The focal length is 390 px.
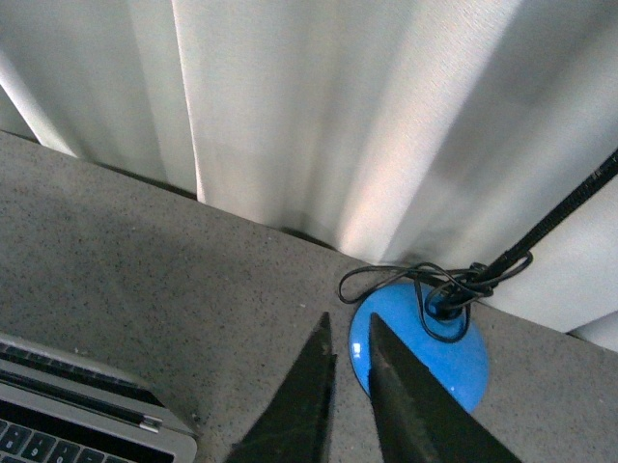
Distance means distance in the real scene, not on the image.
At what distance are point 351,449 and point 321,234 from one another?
226 millimetres

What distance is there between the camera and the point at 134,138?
44.2cm

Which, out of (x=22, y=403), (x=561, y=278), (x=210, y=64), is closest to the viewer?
(x=210, y=64)

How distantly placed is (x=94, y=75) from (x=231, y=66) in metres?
0.195

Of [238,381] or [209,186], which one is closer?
[238,381]

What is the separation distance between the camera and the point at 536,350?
1.311 feet

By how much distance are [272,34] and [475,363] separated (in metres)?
0.326

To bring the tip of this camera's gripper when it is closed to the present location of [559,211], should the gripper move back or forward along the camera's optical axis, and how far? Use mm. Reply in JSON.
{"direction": "forward", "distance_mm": 139}

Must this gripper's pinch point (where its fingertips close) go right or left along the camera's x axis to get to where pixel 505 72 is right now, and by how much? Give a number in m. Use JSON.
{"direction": "right", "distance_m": 0.104}

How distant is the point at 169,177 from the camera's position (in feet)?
1.554

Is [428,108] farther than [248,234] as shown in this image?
No

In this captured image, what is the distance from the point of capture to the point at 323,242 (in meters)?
0.454

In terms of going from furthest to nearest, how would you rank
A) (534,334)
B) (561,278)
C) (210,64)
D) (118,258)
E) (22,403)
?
(534,334)
(118,258)
(561,278)
(22,403)
(210,64)

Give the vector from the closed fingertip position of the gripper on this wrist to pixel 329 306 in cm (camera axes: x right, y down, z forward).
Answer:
(1.2, 4.8, 28.7)

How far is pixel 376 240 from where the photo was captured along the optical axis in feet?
1.251

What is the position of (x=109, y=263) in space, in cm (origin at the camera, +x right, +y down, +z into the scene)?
(-19.4, 2.7, 37.2)

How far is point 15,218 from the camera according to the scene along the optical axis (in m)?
0.382

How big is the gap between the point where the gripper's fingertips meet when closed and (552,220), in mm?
210

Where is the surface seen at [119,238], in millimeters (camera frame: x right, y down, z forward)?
(-193, 3, 388)

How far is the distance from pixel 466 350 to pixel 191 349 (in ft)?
0.825

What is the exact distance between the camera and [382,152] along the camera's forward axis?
0.996ft

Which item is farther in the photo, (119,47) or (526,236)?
(119,47)

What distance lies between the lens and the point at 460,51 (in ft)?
0.688

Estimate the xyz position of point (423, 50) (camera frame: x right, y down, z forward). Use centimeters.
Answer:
(6.8, -11.1, 22.9)

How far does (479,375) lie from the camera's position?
0.355 meters

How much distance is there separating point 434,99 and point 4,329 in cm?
38.6

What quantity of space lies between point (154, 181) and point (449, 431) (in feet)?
1.617
